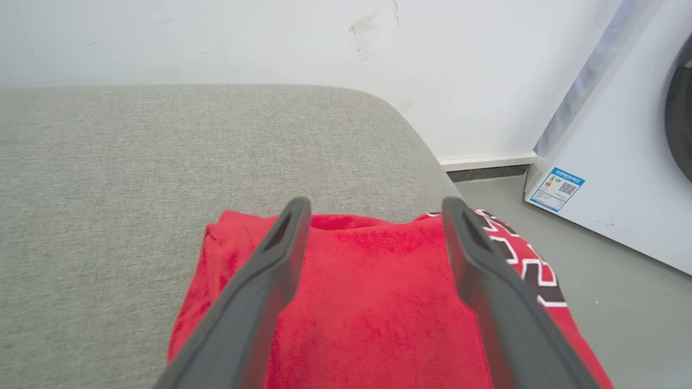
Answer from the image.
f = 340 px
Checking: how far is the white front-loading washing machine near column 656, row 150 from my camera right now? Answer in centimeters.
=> 62.9 centimeters.
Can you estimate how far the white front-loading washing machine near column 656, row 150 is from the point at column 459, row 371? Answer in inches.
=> 31.1 inches.
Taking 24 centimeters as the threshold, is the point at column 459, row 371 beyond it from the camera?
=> No.
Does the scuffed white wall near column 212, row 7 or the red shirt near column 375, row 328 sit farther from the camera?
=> The scuffed white wall.
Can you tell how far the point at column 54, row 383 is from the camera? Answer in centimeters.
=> 14.4 centimeters.
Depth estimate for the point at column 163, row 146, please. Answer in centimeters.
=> 26.0 centimeters.
